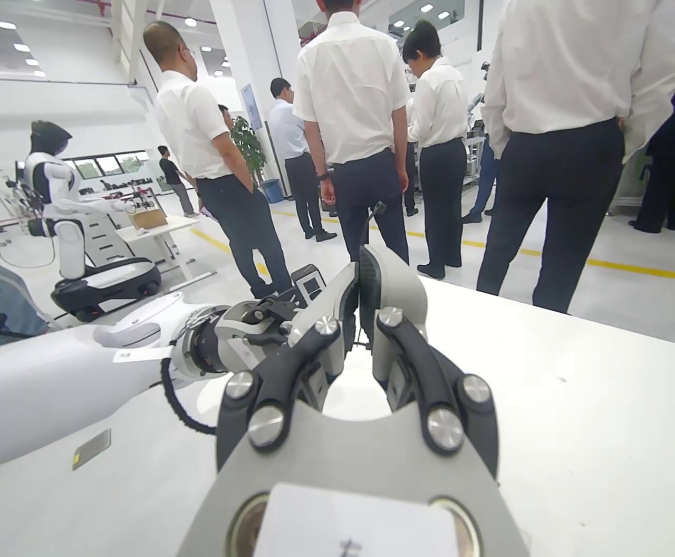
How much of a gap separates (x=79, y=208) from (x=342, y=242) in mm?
2465

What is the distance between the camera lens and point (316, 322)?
0.280 ft

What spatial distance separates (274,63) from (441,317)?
239.42 inches

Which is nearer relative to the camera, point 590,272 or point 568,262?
point 568,262

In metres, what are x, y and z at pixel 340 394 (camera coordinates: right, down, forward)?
(-0.030, 0.239, 0.418)

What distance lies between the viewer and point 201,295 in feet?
7.54

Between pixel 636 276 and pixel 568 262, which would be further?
pixel 636 276

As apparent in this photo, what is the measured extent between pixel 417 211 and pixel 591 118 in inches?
109.09

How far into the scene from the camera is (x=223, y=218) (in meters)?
1.45

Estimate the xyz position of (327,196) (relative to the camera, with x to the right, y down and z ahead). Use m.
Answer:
(-0.158, -0.338, 1.240)

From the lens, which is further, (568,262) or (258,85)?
(258,85)

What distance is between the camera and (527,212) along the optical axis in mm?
1003

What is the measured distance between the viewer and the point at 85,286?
201.6cm

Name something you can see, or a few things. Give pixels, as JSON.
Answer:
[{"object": "zip tie", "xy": [375, 211]}]

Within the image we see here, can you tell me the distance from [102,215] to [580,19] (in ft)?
13.33

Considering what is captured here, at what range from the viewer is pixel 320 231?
3.06 meters

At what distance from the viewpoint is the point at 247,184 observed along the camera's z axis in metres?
1.35

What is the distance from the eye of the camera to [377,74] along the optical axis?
996 millimetres
